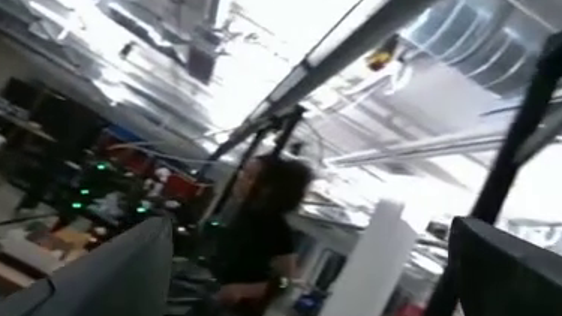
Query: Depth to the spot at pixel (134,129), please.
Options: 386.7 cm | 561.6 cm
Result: 561.6 cm
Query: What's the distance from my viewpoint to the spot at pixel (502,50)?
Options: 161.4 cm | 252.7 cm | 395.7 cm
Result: 252.7 cm
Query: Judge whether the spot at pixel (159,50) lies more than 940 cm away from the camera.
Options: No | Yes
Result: No
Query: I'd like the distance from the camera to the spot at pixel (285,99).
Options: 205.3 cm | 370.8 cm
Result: 370.8 cm
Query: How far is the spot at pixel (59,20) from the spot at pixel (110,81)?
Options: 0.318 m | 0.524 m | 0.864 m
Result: 0.864 m
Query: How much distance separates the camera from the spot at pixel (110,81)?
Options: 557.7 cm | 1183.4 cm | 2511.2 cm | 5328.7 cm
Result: 557.7 cm
